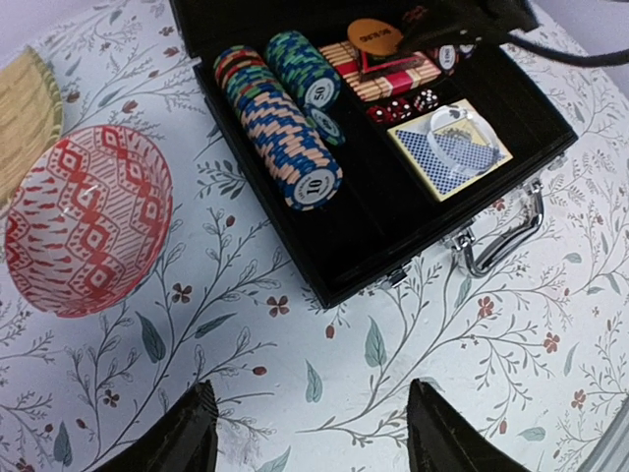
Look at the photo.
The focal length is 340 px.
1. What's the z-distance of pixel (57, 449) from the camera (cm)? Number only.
15.0
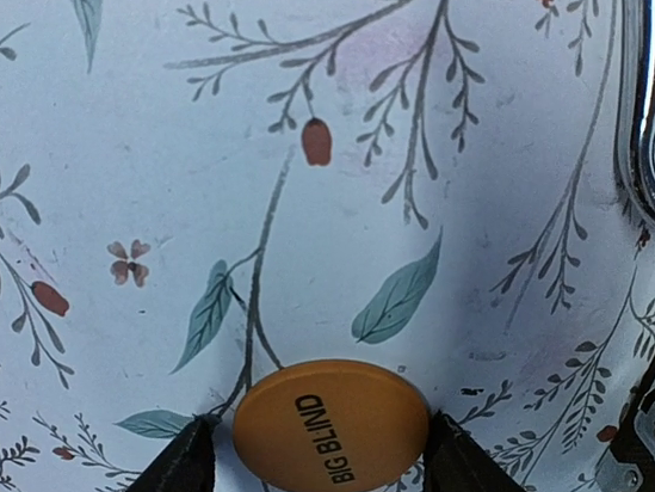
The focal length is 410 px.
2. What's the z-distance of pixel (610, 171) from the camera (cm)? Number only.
7.3
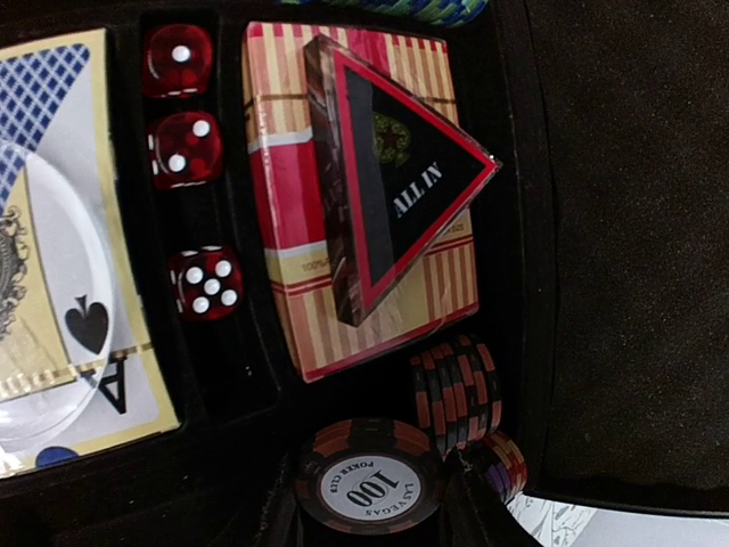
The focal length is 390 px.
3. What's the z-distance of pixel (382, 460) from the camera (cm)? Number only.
8.0
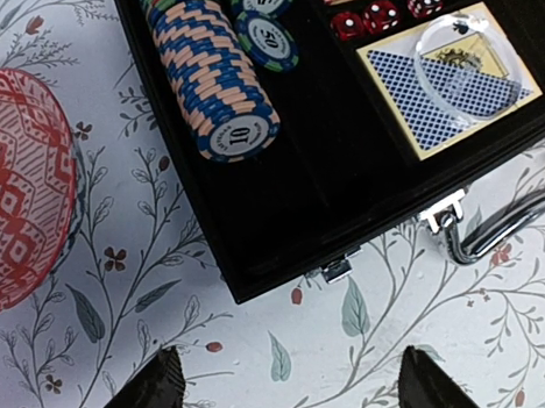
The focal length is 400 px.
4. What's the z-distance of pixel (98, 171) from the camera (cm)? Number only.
20.6
